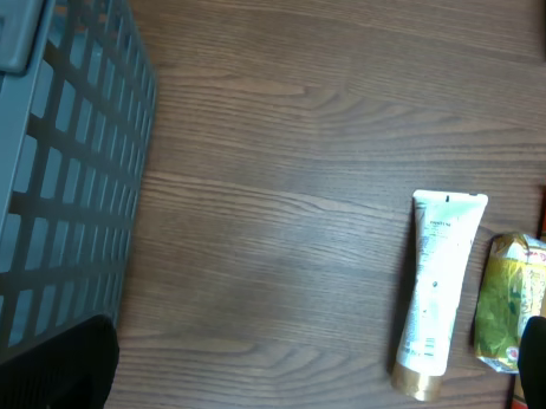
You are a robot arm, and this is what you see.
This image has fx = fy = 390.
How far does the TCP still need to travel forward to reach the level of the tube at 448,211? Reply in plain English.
In the gripper's forward direction, the gap from the tips to the tube at 448,211 measures 11.1 in.
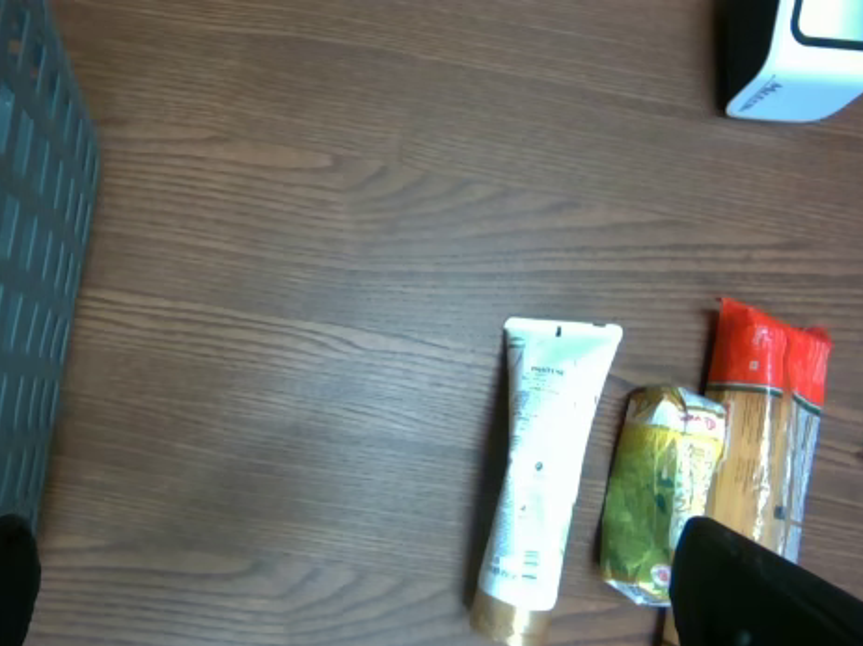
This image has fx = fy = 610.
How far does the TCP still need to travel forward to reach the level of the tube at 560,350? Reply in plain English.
In the gripper's forward direction, the gap from the tips to the tube at 560,350 measures 11.1 in.
